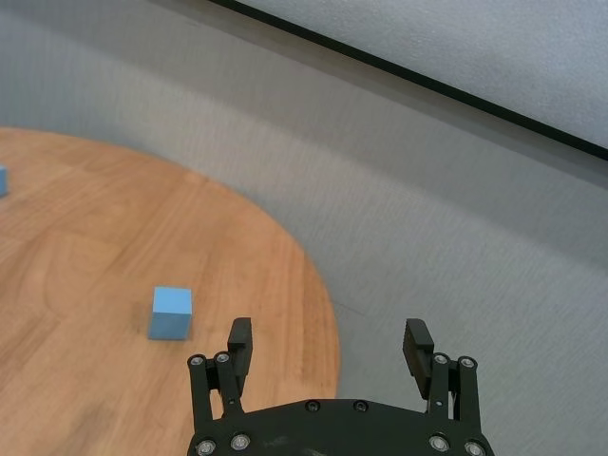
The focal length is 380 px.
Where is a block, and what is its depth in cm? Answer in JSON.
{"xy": [172, 308], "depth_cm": 29.7}
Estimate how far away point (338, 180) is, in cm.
54.1
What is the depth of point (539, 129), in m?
0.425
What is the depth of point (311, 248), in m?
0.596
